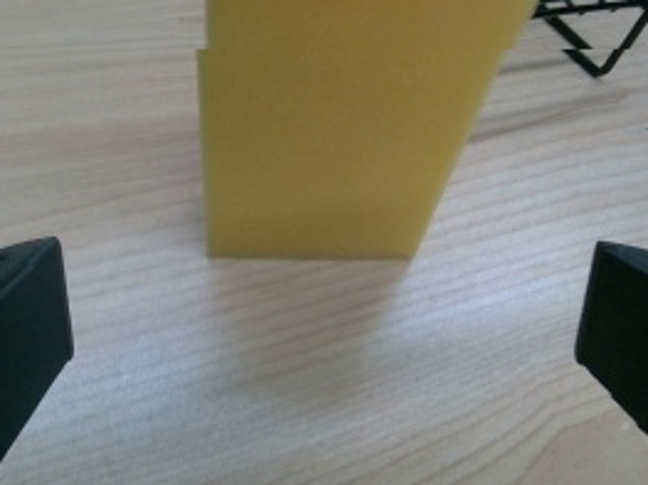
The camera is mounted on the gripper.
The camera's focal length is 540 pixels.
From where the picture was taken, point (x=168, y=104) is about 21.4 cm away.
From the look of it, point (x=250, y=375) is 15.4 cm from the camera.
The depth of the sponge located at (x=365, y=89) is 12.7 cm.
Checking point (x=247, y=336) against point (x=80, y=126), the one with less depth is point (x=247, y=336).
The image puts point (x=301, y=353) at a depth of 16.1 cm.
In terms of distance to the camera, between point (x=590, y=129) and point (x=208, y=16) the larger belongs to point (x=590, y=129).
